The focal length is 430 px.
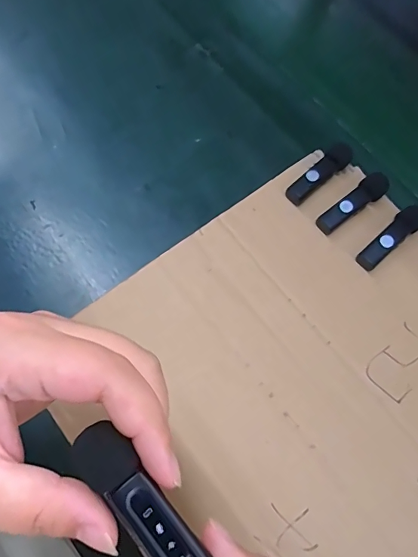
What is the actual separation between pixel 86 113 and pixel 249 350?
27.7 centimetres

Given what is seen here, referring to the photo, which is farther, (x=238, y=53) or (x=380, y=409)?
(x=238, y=53)

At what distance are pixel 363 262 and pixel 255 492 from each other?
17.8cm

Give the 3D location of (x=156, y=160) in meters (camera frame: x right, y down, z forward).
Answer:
(-0.049, -0.111, 0.403)

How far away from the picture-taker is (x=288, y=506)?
0.271 metres

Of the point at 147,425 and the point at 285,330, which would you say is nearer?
the point at 147,425

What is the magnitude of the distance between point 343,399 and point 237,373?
7.4cm

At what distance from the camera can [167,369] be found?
291 millimetres

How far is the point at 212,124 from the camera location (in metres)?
0.422

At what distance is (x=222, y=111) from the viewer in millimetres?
429

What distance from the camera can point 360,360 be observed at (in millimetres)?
304

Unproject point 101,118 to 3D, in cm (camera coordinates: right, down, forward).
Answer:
(-10.3, -15.3, 41.2)

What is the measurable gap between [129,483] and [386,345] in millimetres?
226

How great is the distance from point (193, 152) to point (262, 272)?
15.2 centimetres

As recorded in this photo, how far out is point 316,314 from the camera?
1.030 feet

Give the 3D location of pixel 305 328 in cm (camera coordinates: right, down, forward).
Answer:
(6.9, 3.6, 31.0)

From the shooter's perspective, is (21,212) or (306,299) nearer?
(306,299)

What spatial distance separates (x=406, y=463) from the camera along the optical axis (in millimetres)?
280

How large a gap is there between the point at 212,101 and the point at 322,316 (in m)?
0.250

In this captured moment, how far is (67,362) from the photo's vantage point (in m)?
0.141

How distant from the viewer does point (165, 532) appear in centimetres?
14.1

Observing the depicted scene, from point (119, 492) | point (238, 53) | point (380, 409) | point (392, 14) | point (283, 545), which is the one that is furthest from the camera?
point (392, 14)

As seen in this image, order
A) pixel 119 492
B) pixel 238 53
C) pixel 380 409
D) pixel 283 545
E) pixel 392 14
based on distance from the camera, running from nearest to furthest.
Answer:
1. pixel 119 492
2. pixel 283 545
3. pixel 380 409
4. pixel 238 53
5. pixel 392 14
